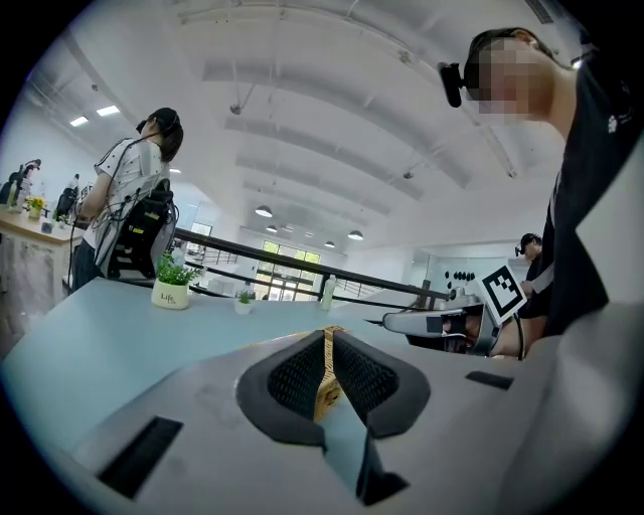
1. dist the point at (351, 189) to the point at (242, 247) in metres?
4.31 metres
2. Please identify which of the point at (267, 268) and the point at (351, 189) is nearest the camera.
the point at (351, 189)
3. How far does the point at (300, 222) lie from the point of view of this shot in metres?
6.38 metres
